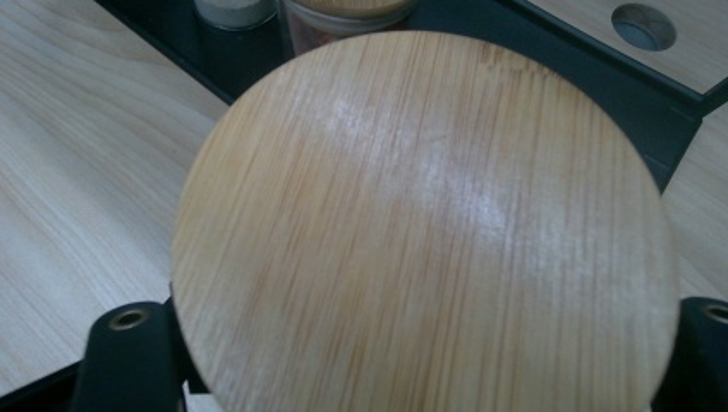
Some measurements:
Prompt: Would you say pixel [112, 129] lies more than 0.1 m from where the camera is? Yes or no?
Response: Yes.

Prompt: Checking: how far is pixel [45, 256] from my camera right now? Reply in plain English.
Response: Depth: 0.192 m.

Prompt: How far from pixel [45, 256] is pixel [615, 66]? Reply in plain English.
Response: ~0.362 m

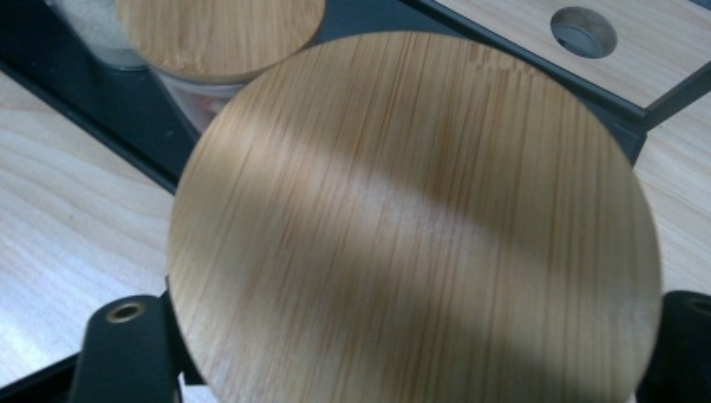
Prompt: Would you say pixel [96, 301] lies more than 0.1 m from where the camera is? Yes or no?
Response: Yes.

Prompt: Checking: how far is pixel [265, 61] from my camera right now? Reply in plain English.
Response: Depth: 0.113 m.

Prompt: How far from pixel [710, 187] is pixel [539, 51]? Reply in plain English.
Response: ~0.138 m

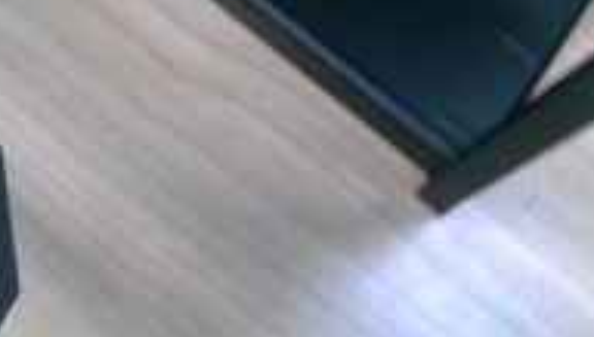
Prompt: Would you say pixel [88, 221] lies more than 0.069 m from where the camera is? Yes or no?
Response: Yes.

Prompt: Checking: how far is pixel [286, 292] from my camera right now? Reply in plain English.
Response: Depth: 0.178 m.

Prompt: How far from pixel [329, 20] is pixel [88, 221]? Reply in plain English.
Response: ~0.087 m

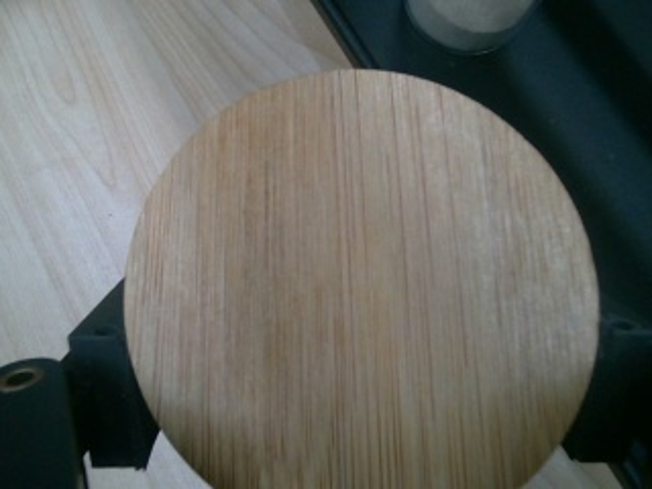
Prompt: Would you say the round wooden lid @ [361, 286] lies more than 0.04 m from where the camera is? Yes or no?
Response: Yes.

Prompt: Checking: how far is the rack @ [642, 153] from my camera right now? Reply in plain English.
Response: Depth: 0.218 m.

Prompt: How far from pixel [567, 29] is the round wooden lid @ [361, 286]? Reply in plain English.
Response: ~0.236 m

